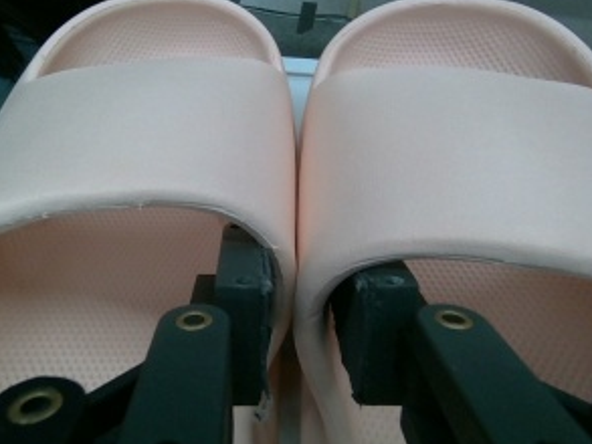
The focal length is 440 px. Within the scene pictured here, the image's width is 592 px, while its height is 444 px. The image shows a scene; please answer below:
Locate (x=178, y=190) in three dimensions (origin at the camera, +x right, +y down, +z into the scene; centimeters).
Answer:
(-2.3, -0.6, 8.5)

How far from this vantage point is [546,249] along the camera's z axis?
0.078m

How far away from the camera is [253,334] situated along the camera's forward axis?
0.079 m

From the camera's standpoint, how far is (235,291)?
0.258ft

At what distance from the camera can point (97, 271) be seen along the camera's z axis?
16.2cm

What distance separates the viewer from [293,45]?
1308 millimetres

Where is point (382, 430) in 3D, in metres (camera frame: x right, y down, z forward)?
(0.023, 0.055, 0.116)

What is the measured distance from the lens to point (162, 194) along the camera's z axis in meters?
0.084

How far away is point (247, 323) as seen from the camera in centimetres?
7.9

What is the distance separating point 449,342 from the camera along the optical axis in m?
0.066

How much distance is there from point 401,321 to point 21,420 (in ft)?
0.194

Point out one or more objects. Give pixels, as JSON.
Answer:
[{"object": "pink slippers", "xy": [279, 158]}]
